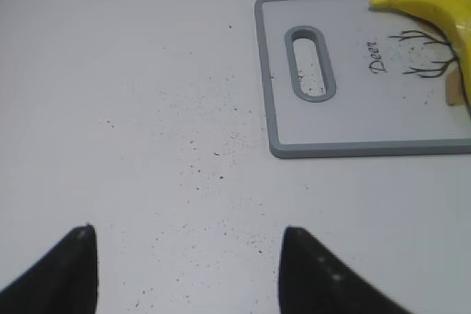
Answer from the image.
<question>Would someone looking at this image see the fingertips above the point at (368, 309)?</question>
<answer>yes</answer>
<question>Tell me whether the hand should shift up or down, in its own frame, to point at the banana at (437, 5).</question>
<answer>up</answer>
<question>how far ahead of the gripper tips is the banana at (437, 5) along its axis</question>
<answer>approximately 14.5 in</answer>
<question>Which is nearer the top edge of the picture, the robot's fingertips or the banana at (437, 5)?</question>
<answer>the banana at (437, 5)</answer>
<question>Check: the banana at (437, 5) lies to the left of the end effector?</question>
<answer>no</answer>
